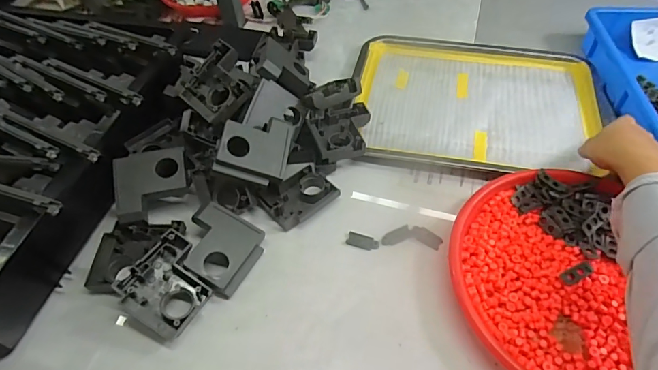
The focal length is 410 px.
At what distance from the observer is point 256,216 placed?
1.610 ft

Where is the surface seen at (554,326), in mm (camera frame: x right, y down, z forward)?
(217, 135, 385)

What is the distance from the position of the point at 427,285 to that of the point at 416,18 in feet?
1.686

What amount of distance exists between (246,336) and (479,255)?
246mm

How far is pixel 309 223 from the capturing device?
1.568 feet

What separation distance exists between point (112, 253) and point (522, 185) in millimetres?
461

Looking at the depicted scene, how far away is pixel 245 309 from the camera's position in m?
0.423

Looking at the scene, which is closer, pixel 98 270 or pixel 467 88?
pixel 98 270

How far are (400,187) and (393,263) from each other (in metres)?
0.103

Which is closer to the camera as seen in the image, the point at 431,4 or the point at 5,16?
the point at 5,16

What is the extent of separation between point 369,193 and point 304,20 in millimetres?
390

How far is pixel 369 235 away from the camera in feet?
1.508

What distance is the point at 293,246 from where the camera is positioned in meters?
0.463

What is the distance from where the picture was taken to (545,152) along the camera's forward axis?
0.508 meters

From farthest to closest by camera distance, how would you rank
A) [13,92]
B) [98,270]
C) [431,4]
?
[431,4] → [13,92] → [98,270]

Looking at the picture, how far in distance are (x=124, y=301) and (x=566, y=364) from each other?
1.344ft

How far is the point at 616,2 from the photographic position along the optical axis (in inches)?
29.33

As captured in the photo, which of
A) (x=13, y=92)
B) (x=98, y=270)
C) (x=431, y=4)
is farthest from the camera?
(x=431, y=4)

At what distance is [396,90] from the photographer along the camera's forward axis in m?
0.605

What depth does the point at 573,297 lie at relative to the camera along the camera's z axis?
15.31 inches

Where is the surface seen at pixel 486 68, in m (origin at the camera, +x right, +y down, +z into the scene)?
(0.247, -0.183, 0.632)

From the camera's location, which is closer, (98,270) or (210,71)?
(98,270)

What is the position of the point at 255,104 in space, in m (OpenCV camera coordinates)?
(-0.088, -0.097, 0.499)
